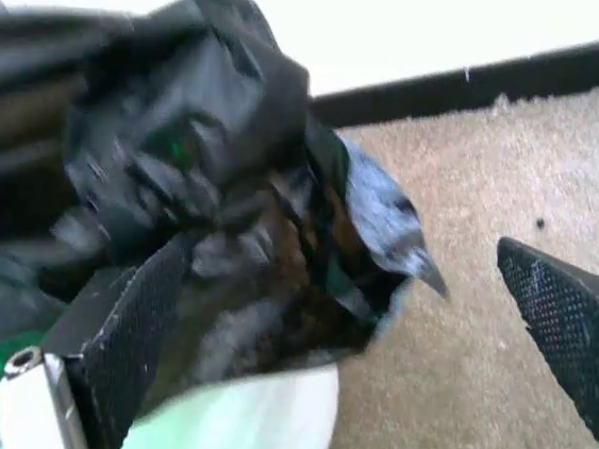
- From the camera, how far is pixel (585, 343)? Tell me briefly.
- Seen from the camera, pixel (585, 343) lies at a depth of 3.1 in.
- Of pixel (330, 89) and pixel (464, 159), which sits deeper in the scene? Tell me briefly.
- Between pixel (464, 159) and pixel (330, 89), the one that lies farther from the camera is pixel (330, 89).
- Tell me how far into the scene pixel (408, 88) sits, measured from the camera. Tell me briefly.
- In camera coordinates, pixel (408, 88) has a depth of 21.1 in.
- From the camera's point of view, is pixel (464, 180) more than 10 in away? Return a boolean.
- True
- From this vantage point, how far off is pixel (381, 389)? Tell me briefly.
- In camera coordinates, pixel (381, 389) has a depth of 13.1 in.
